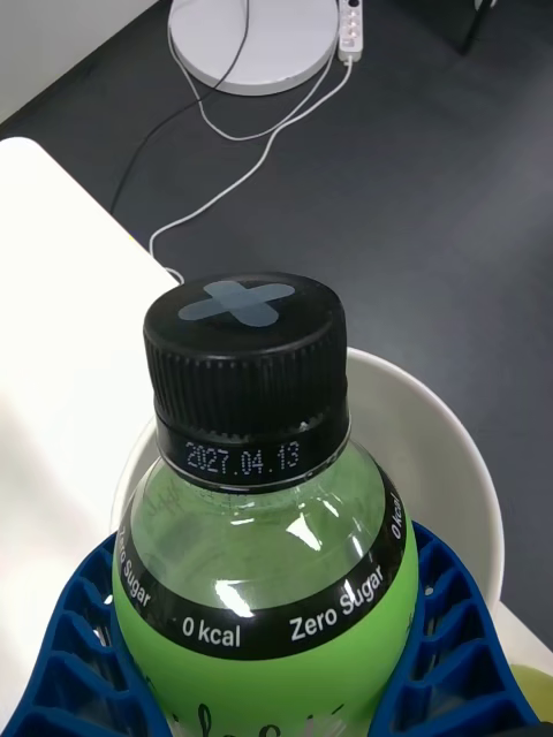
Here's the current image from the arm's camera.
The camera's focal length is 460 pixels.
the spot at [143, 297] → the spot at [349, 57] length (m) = 1.44
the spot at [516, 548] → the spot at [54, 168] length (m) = 1.25
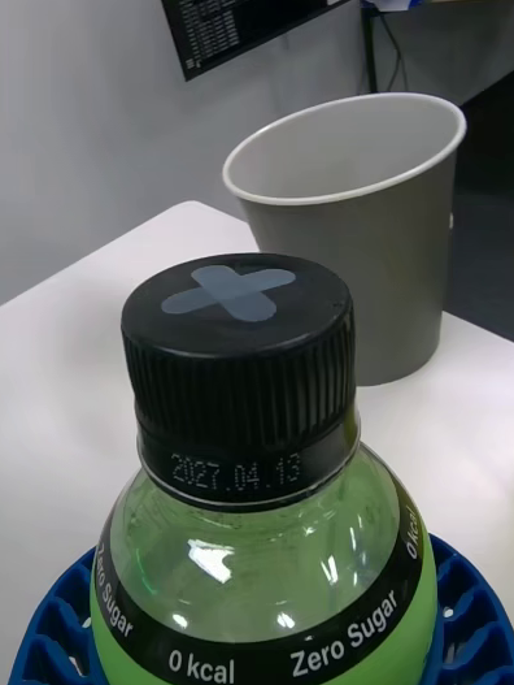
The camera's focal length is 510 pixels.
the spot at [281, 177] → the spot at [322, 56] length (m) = 1.90
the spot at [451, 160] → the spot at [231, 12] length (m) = 1.36
